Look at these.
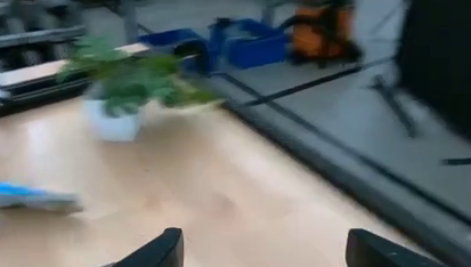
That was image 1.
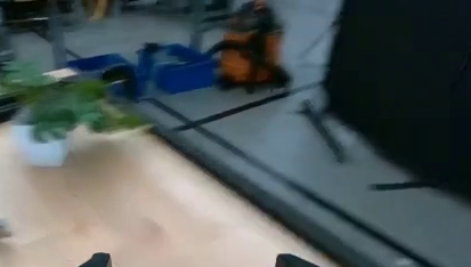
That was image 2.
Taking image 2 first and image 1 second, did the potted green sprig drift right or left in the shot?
Right.
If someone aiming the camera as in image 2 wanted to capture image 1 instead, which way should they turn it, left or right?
Left.
